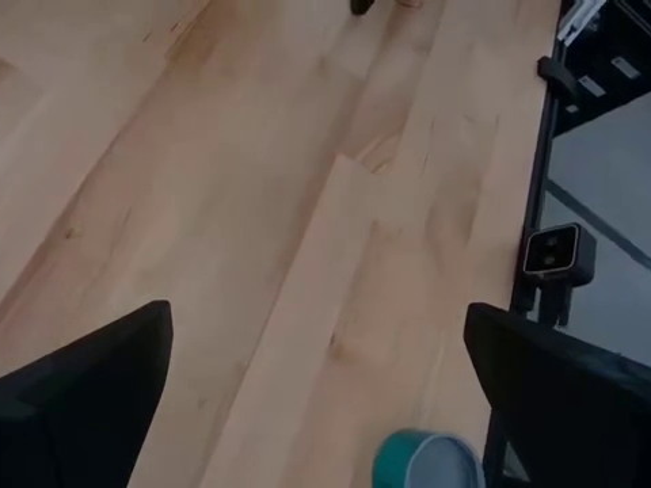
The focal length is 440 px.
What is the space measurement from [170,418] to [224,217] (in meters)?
0.126

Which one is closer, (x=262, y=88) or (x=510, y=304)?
(x=262, y=88)

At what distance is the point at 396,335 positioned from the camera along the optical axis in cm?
32.6

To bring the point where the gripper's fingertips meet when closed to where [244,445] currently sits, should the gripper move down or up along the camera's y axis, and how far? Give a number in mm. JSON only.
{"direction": "down", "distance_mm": 99}

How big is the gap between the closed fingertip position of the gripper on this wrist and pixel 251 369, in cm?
17.4

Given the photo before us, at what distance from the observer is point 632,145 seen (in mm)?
2357

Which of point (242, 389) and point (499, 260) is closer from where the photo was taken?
point (242, 389)

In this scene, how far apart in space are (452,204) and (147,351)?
1.122 feet

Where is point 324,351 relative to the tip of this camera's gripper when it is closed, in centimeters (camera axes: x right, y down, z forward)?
(-0.1, 5.2, 18.5)

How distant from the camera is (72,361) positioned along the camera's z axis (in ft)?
0.222

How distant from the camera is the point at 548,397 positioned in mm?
83

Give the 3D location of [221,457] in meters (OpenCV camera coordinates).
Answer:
(-0.060, 0.123, 0.245)

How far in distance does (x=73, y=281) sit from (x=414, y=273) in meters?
0.240

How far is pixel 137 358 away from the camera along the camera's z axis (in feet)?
0.270

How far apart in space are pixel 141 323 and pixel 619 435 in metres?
0.084

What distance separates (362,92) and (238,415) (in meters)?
0.271

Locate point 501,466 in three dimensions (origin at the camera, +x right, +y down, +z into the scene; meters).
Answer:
(0.130, 0.167, 0.337)

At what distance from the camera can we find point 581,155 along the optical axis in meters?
2.103

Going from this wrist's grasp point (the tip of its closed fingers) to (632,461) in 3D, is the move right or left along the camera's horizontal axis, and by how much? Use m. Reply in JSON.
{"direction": "right", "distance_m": 0.044}

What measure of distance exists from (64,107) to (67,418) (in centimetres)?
25.0

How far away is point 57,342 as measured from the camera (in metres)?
0.219

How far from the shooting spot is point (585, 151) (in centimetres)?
213.1

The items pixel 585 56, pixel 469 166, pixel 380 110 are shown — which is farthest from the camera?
pixel 585 56

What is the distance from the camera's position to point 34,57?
25.0 centimetres

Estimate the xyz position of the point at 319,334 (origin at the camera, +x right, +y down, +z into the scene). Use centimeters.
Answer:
(-0.5, 6.1, 29.6)

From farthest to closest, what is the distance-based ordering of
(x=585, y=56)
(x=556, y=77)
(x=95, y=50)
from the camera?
(x=585, y=56)
(x=556, y=77)
(x=95, y=50)

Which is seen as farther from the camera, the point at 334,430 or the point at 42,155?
the point at 334,430
